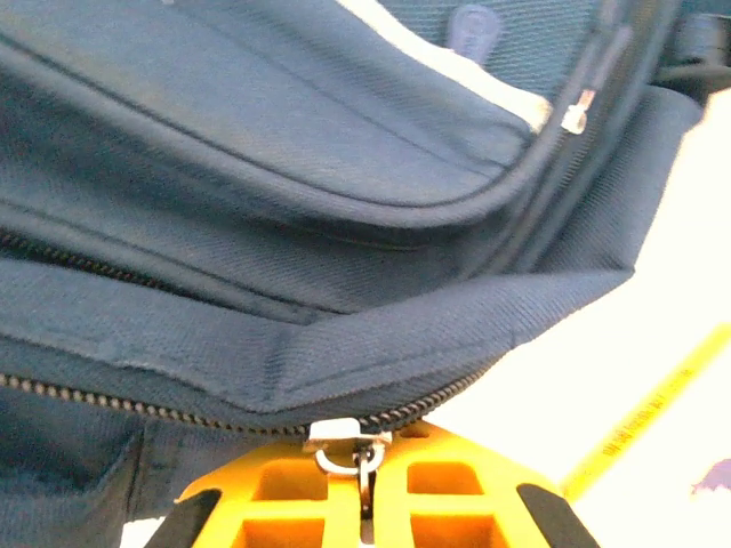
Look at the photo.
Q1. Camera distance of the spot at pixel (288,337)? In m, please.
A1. The spot at pixel (288,337) sits about 0.079m away.

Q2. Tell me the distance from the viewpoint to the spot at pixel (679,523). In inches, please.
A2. The camera is 7.5in from the spot at pixel (679,523).

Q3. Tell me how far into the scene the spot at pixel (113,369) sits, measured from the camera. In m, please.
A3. Estimated at 0.071m.

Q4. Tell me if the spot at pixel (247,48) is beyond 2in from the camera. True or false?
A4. True

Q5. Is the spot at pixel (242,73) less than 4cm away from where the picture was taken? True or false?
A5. False

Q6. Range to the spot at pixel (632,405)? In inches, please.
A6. Roughly 7.6in.

